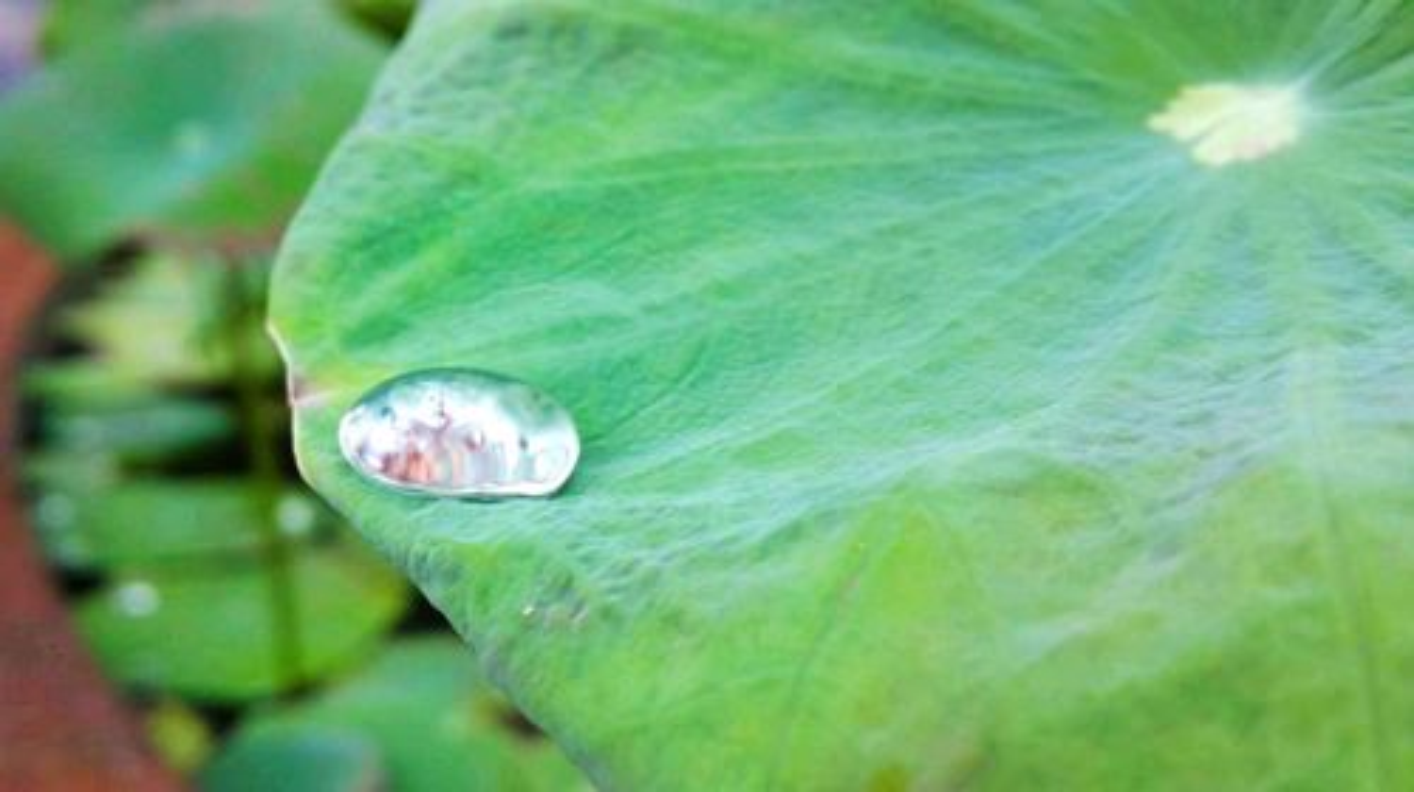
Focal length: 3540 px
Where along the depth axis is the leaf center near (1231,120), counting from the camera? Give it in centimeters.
Somewhere near 37.3 centimeters.
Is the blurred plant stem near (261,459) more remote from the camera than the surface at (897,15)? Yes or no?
yes
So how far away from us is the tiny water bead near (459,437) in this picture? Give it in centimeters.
It's about 35.4 centimeters away.
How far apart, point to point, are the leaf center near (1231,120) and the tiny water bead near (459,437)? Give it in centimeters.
Around 8.9 centimeters.
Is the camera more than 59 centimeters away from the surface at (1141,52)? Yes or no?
no
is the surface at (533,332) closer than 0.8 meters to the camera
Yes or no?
yes
